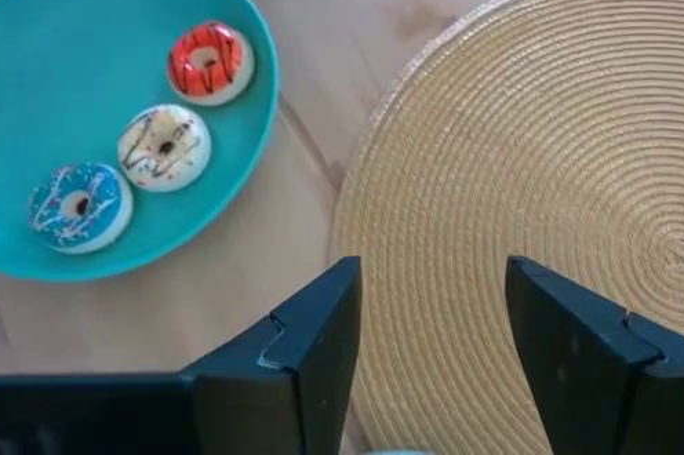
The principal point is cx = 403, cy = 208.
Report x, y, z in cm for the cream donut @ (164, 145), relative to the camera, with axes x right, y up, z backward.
(-12.4, 3.2, -23.6)
